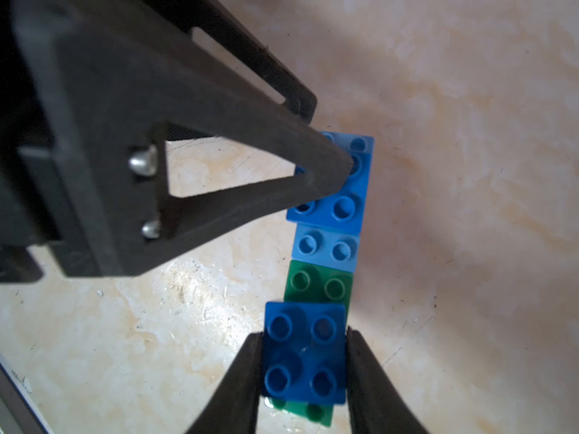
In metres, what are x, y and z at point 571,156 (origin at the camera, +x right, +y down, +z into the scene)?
(0.205, -0.041, 0.165)

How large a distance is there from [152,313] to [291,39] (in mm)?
260

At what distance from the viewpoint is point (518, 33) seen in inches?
7.13

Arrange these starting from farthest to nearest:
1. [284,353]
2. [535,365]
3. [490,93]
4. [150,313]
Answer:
[150,313] → [490,93] → [535,365] → [284,353]

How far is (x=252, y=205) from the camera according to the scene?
0.277 ft

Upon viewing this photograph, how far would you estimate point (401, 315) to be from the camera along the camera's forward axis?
0.583ft

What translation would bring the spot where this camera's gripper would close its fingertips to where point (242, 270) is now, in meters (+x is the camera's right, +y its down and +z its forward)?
(-0.044, -0.008, 0.111)

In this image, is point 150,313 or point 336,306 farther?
point 150,313

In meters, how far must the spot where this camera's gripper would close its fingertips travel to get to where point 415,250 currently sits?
0.13

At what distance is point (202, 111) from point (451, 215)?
0.19 metres

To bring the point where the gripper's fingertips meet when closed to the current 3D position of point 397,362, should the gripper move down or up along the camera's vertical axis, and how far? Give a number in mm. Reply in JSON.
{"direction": "down", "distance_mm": 50}

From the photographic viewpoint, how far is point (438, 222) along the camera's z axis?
179 mm

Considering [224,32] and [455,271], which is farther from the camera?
[455,271]

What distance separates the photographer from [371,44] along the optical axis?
0.20 m

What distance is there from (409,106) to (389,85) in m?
0.02

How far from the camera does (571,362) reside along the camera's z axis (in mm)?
153

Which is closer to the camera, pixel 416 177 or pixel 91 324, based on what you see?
pixel 416 177

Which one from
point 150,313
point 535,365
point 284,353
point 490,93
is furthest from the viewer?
point 150,313

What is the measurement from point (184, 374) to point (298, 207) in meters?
0.18

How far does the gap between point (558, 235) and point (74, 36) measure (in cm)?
25.7

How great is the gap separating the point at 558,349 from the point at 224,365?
240mm

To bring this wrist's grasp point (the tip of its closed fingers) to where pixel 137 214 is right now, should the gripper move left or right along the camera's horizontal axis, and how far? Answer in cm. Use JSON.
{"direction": "left", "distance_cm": 4.4}

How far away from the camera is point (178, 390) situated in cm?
20.7

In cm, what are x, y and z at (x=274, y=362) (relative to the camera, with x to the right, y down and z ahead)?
(-0.5, 4.9, 8.8)

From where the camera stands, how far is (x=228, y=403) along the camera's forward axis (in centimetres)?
6.3

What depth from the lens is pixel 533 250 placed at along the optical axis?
16.4 cm

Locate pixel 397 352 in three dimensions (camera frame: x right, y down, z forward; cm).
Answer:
(8.0, 9.2, 17.6)
